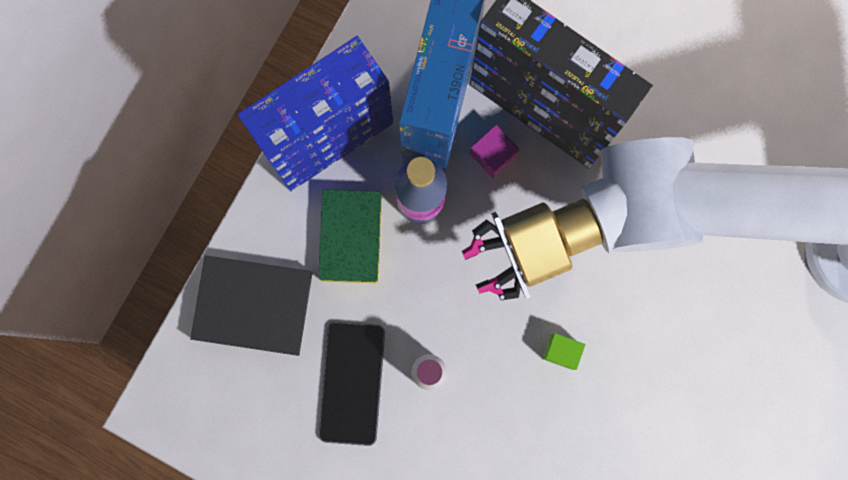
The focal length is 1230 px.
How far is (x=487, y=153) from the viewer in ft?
5.000

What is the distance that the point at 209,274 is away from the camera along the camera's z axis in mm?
1523

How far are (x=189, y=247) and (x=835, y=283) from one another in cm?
137.2

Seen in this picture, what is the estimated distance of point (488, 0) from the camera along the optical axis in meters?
1.589

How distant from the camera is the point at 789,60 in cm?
158.2

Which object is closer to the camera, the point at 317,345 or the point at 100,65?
the point at 317,345

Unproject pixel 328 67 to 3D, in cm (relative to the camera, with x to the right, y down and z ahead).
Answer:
(-10.4, -18.8, 134.2)

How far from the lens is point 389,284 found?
5.084ft

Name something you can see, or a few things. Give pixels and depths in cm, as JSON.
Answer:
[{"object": "cube", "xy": [494, 151], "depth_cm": 152.4}, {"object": "block", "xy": [564, 351], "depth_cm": 149.5}]

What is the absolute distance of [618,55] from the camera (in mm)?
1582

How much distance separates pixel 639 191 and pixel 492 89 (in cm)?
26.0

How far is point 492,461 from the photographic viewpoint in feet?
5.008

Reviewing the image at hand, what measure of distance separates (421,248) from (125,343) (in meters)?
1.097

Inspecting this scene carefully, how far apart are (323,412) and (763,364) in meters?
0.551

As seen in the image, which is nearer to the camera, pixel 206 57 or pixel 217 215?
pixel 206 57

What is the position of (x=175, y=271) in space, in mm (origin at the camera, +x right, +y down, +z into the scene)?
(-498, 63, 2473)

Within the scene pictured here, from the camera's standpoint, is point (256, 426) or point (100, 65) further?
point (100, 65)

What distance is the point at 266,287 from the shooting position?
59.89 inches
